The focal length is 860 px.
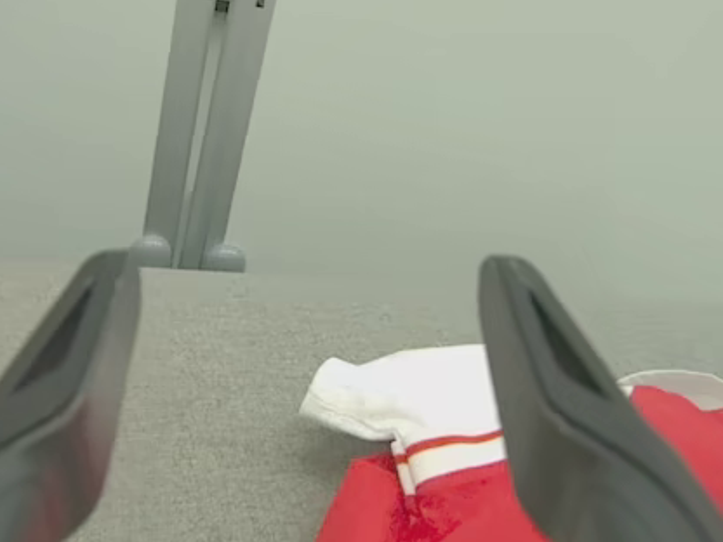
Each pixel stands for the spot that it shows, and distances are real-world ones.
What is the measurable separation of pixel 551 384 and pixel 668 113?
2.909ft

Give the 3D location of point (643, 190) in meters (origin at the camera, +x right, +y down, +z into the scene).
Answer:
(0.303, -0.089, 0.945)

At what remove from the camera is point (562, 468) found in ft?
0.276

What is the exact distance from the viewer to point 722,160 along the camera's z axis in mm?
960

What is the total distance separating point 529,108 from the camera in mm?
844

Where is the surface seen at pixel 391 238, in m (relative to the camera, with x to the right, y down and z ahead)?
(0.030, -0.034, 0.866)

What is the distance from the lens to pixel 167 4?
2.247 ft

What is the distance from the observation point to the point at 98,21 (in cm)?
67.3

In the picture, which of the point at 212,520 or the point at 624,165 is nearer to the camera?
the point at 212,520

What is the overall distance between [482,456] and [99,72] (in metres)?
0.525

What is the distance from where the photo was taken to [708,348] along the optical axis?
0.562 meters

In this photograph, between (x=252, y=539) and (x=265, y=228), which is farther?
(x=265, y=228)

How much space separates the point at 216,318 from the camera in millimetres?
438

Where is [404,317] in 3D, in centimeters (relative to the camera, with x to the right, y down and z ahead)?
(2.4, 2.6, 49.2)

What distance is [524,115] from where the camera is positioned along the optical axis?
2.776ft

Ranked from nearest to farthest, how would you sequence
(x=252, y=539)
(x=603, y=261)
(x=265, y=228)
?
(x=252, y=539) → (x=265, y=228) → (x=603, y=261)

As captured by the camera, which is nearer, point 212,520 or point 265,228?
point 212,520

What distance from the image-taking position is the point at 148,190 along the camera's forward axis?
761 millimetres

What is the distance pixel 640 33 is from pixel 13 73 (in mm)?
588

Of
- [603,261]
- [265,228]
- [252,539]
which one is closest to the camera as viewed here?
[252,539]

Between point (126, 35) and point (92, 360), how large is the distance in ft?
2.157

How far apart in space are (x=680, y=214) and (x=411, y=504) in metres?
0.778
